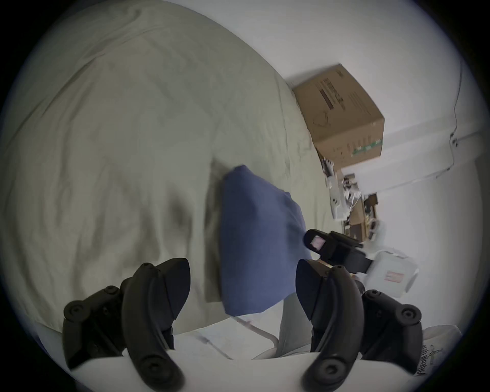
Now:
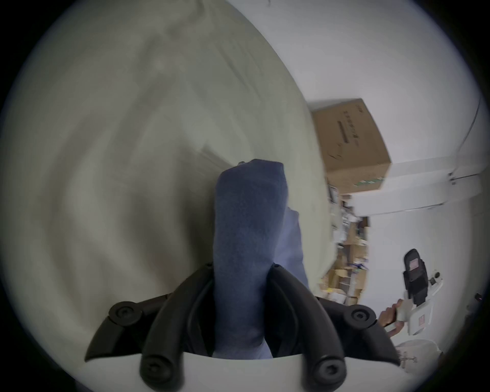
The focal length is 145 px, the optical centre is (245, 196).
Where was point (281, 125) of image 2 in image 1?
[222, 78]
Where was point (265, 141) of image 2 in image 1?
[186, 84]
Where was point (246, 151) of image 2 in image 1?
[150, 89]
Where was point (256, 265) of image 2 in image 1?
moved
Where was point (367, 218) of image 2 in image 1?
[375, 196]
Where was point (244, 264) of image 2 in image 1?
moved
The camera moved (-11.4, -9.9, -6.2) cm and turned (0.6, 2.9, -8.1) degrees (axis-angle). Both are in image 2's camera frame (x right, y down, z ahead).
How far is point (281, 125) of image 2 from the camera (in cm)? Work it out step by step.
Same point in image 1: (222, 78)
Lens distortion: too large to triangulate
Depth: about 31.7 cm
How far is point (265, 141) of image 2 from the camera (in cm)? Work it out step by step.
Same point in image 1: (186, 84)
Lens distortion: too large to triangulate
Depth: about 23.7 cm
